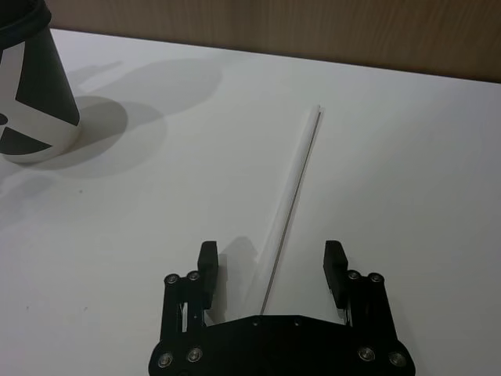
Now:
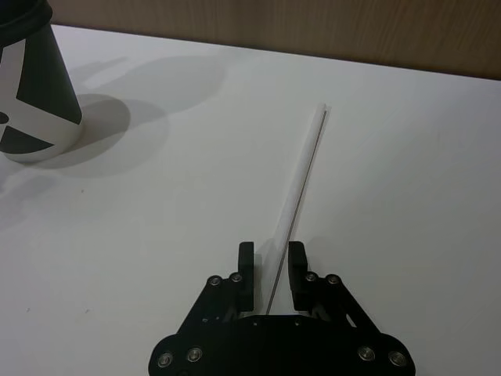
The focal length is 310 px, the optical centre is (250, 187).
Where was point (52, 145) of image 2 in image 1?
[50, 146]
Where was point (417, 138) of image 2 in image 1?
[410, 138]
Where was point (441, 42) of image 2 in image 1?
[433, 45]
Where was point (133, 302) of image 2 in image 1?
[130, 299]
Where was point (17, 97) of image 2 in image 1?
[16, 98]
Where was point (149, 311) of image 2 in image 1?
[145, 308]
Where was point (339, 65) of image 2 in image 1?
[333, 67]
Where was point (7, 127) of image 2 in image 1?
[6, 128]
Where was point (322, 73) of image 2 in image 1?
[317, 75]
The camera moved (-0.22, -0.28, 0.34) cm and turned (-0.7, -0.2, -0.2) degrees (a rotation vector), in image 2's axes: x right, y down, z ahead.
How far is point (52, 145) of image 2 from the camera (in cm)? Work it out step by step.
Same point in image 1: (50, 146)
Lens distortion: small
Without the rotation = (50, 146) rotated by (0.7, 0.2, 0.2) degrees = (51, 142)
Disparity in y = 142 - 145 = -3 px, too small to triangulate
Depth by eye: about 22.3 cm
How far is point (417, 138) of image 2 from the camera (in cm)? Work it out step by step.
Same point in image 1: (410, 138)
Lens distortion: small
Without the rotation = (410, 138) rotated by (0.7, 0.2, 0.2) degrees = (412, 135)
Disparity in x = 412 - 417 = -5 px, too small to triangulate
Depth by eye: about 24.5 cm
